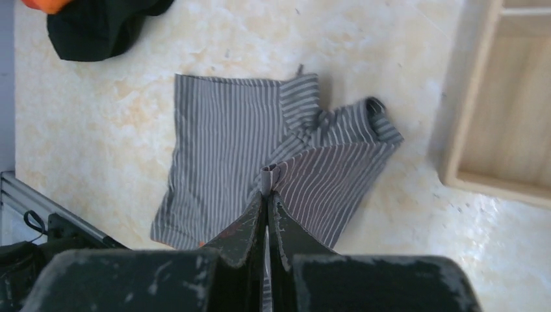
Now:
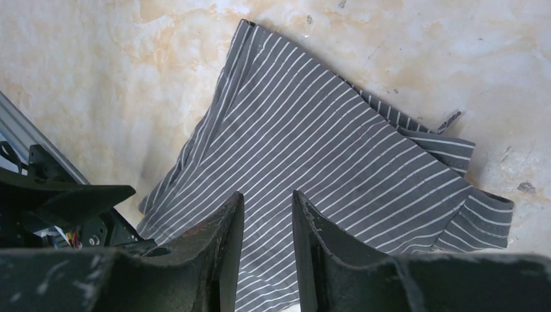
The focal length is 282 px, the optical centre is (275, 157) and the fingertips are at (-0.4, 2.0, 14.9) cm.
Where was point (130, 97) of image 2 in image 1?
[119, 151]
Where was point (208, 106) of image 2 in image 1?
[171, 138]
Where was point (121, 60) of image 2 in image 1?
[110, 127]
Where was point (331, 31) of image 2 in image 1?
[225, 71]
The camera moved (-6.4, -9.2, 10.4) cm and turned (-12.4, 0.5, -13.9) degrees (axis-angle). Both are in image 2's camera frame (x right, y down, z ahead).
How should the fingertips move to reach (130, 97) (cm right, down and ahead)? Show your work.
In image 1: (119, 151)
Lens distortion: small
Without the rotation = (119, 151) rotated by (12.4, -0.5, 13.9) degrees = (123, 49)
Disparity in y = 49 - 97 = -48 px
Pixels from centre = 49 - 157 = -108 px
Depth = (focal length * move down - pixels from centre * move ahead) / disparity = (282 * (-9.2) - (-108) * 10.4) / (-48) = (-2594.4 - (-1123.2)) / (-48) = -1471.2 / (-48) = 30.7 cm
Right of the camera ~ -16.0 cm
Down from the camera ~ -6.6 cm
Offset = (right, down, depth) - fingertips = (-16.0, -6.6, 30.7) - (-0.4, 2.0, 14.9) = (-15.6, -8.6, 15.8) cm
If I closed now, would that point be between the fingertips? no
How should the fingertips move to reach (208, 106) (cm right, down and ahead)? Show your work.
In image 1: (171, 138)
Lens distortion: small
Without the rotation = (171, 138) rotated by (12.4, -0.5, 13.9) degrees = (179, 49)
Disparity in y = 49 - 106 = -57 px
Pixels from centre = 49 - 157 = -108 px
Depth = (focal length * move down - pixels from centre * move ahead) / disparity = (282 * (-9.2) - (-108) * 10.4) / (-57) = (-2594.4 - (-1123.2)) / (-57) = -1471.2 / (-57) = 25.8 cm
Right of the camera = (x - centre x) * depth / focal length = (208 - 275) * 25.8 / 282 = -6.1 cm
Down from the camera = (y - centre y) * depth / focal length = (106 - 157) * 25.8 / 282 = -4.7 cm
Offset = (right, down, depth) - fingertips = (-6.1, -4.7, 25.8) - (-0.4, 2.0, 14.9) = (-5.7, -6.7, 10.9) cm
If I closed now, would that point be between the fingertips? no
